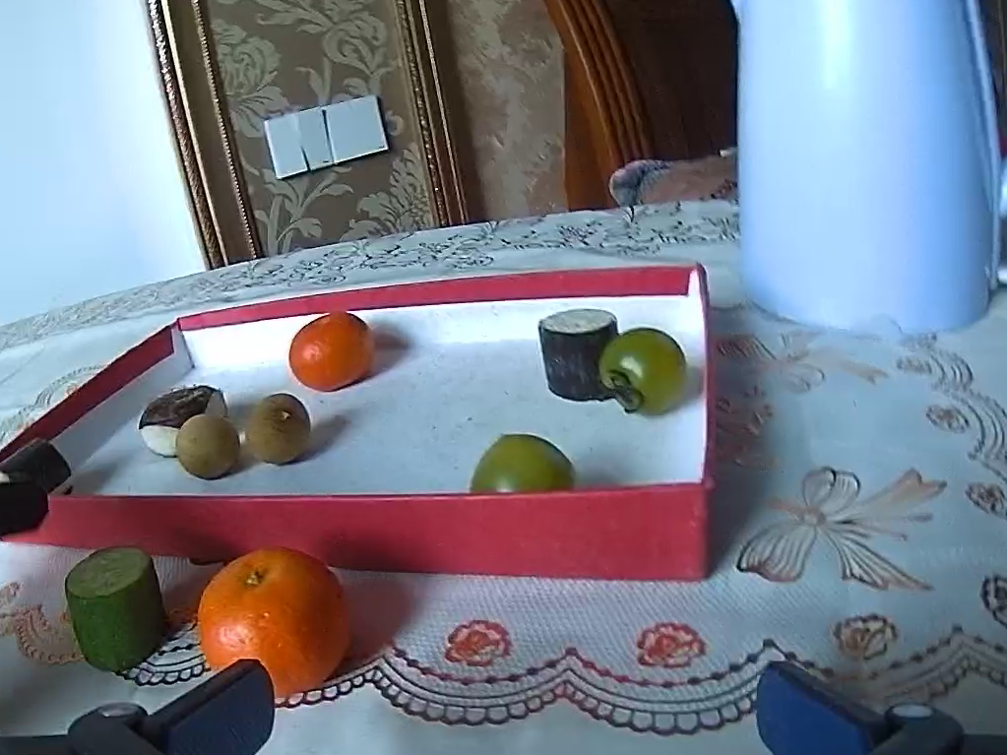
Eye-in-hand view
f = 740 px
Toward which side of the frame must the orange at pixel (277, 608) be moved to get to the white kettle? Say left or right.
right
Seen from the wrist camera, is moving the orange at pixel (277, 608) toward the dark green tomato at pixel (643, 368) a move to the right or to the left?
right
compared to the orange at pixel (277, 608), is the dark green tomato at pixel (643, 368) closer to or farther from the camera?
farther
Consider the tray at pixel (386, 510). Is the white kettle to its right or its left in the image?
right
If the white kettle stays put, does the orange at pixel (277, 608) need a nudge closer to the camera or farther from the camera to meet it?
farther
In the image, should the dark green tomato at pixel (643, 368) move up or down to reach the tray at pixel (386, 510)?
down
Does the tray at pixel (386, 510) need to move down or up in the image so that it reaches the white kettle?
up
